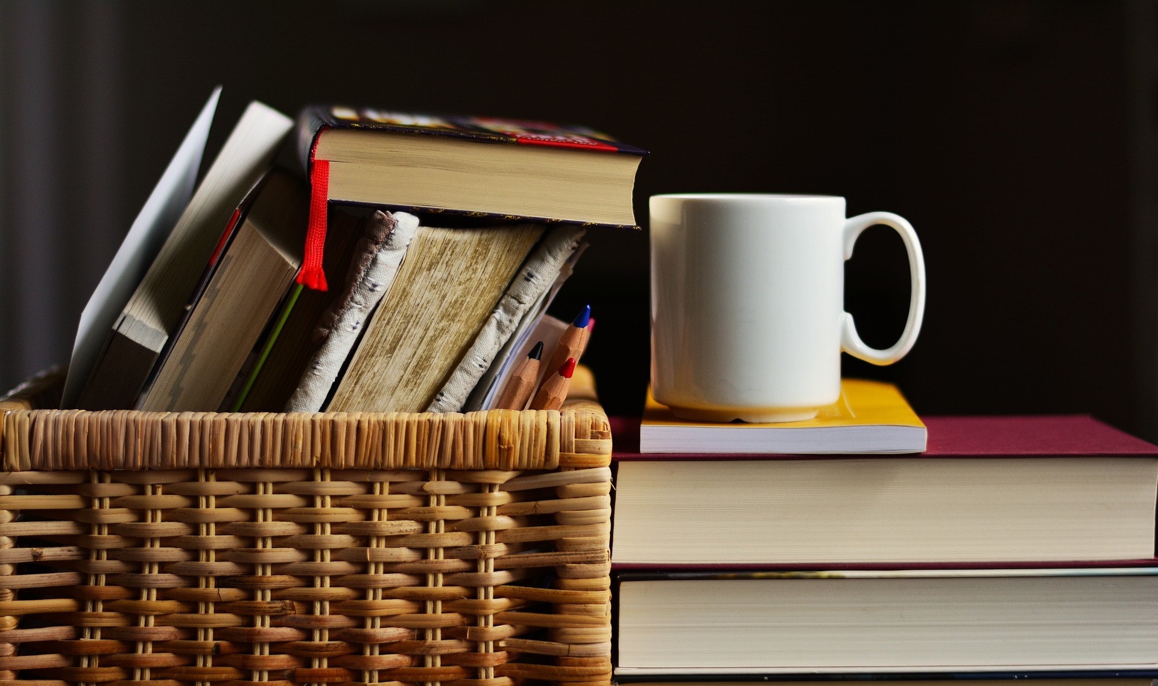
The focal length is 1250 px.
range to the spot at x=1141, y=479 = 0.53 metres.
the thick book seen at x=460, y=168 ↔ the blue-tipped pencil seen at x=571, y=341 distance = 0.09 metres.
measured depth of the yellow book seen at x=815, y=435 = 0.52 metres.
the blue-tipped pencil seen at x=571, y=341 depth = 0.53 metres.
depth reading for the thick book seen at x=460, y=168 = 0.52 metres.
